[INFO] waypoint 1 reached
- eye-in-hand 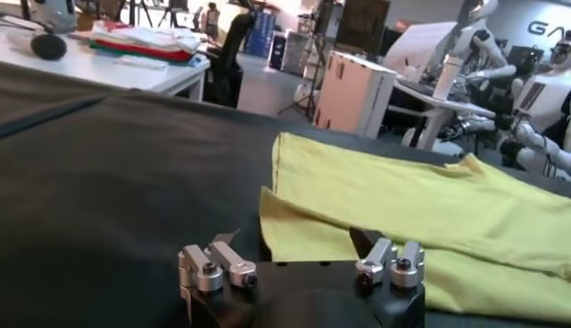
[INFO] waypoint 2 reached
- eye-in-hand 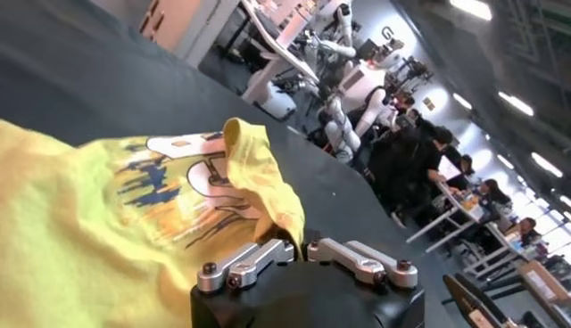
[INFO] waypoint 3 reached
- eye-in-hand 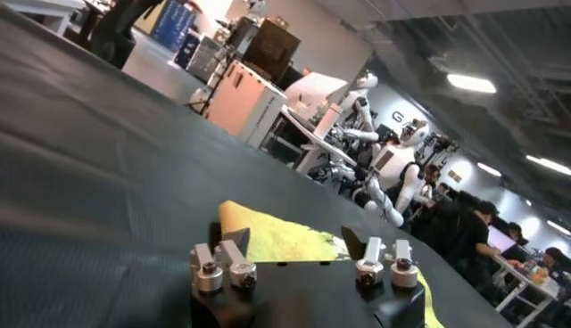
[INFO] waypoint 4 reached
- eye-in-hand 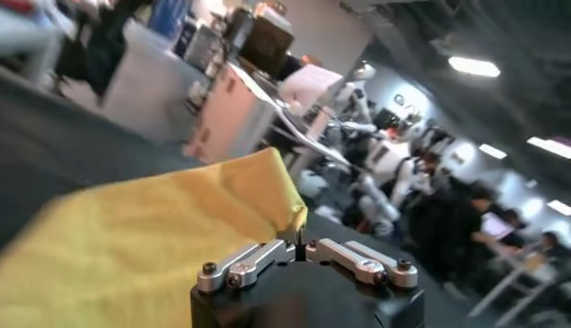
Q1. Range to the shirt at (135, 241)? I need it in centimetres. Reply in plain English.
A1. Looks like 32 centimeters.

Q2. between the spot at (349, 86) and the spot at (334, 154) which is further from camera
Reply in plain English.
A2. The spot at (349, 86) is further.

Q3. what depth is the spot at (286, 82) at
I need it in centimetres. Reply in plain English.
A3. Somewhere near 302 centimeters.

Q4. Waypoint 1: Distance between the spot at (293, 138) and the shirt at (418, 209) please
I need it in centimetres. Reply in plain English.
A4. ~23 centimeters

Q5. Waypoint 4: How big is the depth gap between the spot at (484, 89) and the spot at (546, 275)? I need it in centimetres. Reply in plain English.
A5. Something like 319 centimeters.

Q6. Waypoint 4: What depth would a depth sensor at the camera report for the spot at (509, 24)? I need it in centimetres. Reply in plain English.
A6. It's 436 centimeters away.

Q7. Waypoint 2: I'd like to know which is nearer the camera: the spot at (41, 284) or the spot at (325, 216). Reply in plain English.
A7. The spot at (41, 284).

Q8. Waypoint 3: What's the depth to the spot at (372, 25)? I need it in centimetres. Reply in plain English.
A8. Estimated at 616 centimeters.

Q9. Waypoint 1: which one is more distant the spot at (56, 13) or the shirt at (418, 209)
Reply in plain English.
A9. My answer is the spot at (56, 13).

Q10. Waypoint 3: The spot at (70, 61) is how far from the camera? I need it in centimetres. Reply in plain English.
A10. Looks like 39 centimeters.

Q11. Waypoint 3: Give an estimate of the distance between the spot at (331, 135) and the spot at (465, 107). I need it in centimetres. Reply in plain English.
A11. They're about 467 centimeters apart.

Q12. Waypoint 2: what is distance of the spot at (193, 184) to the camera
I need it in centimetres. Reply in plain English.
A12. It's 31 centimeters away.

